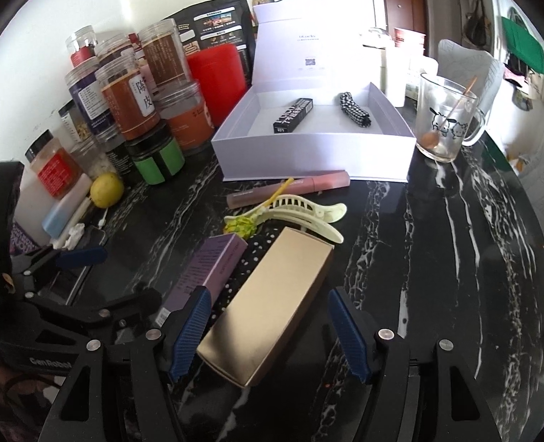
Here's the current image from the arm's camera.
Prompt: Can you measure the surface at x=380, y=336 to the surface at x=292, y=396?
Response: My estimate is 88 millimeters.

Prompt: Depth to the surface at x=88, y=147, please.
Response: I'd say 252 millimeters.

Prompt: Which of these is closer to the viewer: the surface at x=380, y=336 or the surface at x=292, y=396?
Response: It's the surface at x=380, y=336.

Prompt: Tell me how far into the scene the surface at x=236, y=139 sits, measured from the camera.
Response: Depth: 218 millimeters.

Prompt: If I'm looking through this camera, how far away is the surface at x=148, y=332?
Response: 70 millimeters.

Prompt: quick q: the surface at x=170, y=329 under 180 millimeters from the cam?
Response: yes

